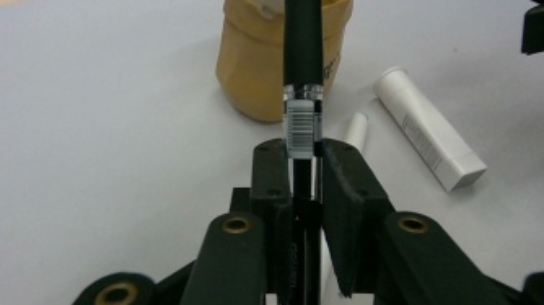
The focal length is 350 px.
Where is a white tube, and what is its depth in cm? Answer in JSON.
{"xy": [456, 165], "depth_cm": 19.8}
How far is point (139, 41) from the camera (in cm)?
28.9
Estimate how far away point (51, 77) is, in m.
0.254
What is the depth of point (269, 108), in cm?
22.2
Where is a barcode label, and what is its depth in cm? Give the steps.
Position in the image: (300, 121)
Endpoints: (301, 100), (301, 157)
Span in the image = 157 - 100 = 57 px
Real span ≈ 1.4 cm
Depth = focal length × real span / span in the image = 350 × 1.4 / 57 = 8.6 cm
